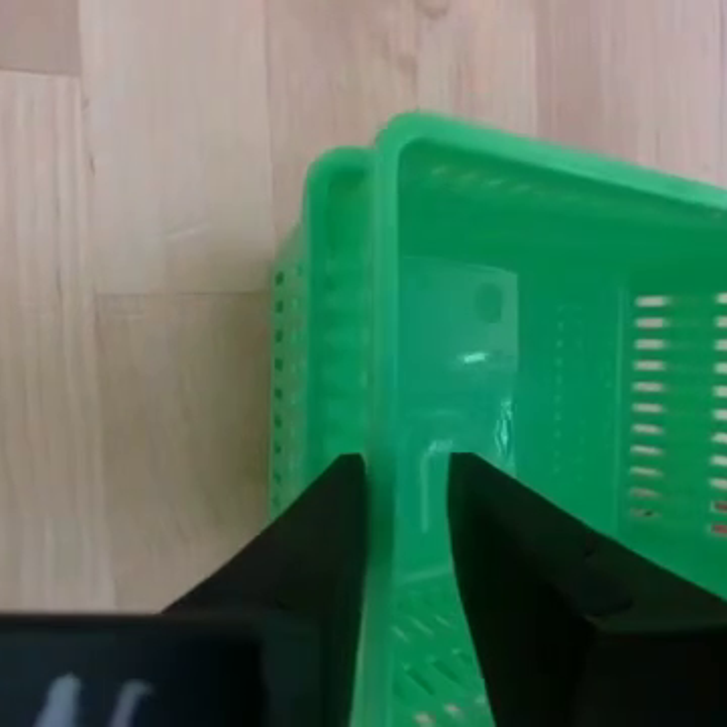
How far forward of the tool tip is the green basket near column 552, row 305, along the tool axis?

About 10.1 cm

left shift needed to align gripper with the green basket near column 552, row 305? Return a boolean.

False

